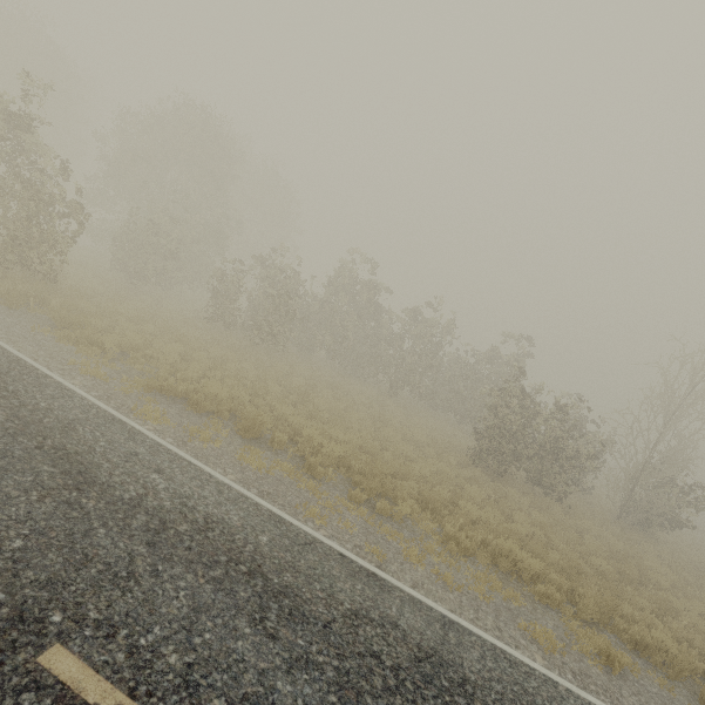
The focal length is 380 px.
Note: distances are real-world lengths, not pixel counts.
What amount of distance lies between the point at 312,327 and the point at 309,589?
20.5 meters

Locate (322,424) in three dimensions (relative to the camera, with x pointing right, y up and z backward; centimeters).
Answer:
(-100, -237, -1238)

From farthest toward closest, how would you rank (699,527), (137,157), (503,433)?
(699,527)
(137,157)
(503,433)

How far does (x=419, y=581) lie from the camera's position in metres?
6.57

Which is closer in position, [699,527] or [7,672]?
[7,672]

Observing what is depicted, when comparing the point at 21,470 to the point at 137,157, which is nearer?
the point at 21,470

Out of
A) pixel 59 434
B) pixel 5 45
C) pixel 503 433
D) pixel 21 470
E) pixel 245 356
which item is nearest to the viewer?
pixel 21 470

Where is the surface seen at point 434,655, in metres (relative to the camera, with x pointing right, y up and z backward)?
(1.05, -3.88, -4.78)

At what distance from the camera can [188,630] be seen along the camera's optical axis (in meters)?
3.60

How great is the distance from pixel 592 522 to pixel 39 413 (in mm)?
19006

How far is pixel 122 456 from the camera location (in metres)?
5.81

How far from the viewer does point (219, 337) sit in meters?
17.9

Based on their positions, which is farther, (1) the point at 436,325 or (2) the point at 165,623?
(1) the point at 436,325

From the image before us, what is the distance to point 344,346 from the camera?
78.8 feet

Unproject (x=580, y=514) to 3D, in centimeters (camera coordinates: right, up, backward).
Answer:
(948, -674, -1556)

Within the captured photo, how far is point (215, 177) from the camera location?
2452 cm

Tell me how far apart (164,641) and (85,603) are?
801 millimetres

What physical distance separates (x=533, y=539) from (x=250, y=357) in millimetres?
12593

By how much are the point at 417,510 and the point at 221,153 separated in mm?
25986

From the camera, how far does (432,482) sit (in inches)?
471

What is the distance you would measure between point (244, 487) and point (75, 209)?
1163 cm

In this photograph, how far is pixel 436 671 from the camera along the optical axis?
178 inches

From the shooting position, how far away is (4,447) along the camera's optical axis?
15.8 ft
